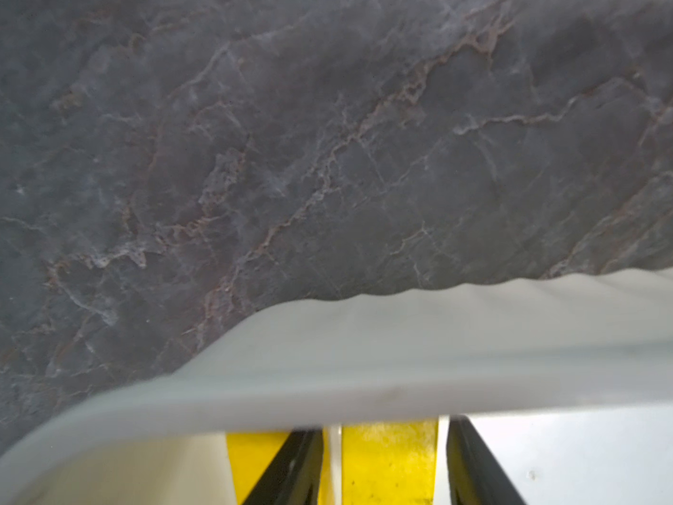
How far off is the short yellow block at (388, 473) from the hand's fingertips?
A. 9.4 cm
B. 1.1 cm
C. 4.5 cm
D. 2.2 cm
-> D
